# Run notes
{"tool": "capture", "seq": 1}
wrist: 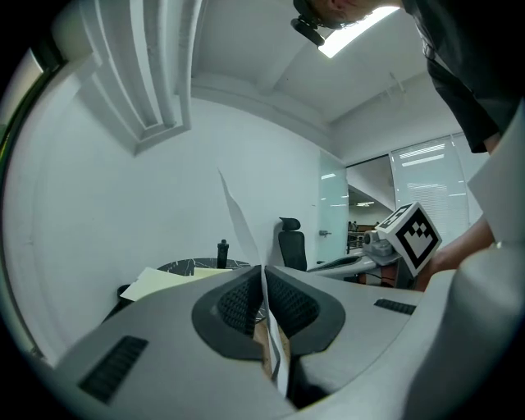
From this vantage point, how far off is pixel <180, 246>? Roughly 1.06 meters.
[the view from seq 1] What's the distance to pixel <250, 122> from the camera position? Roughly 1.51 meters.
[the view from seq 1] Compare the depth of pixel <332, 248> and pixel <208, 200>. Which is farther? Pixel <332, 248>.
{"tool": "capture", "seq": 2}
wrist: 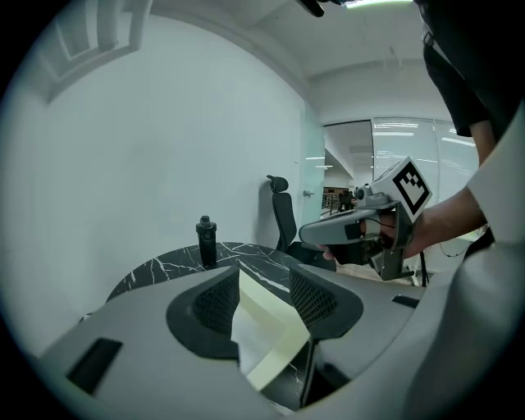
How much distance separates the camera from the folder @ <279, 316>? Roughly 0.26 meters.
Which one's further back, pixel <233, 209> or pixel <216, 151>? Pixel <233, 209>.
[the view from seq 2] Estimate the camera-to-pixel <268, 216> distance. Roughly 1.33 meters.
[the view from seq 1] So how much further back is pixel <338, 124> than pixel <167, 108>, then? Roughly 1.39 meters.
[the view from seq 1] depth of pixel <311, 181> Roughly 1.93 meters.
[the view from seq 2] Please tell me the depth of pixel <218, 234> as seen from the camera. Roughly 0.95 meters.
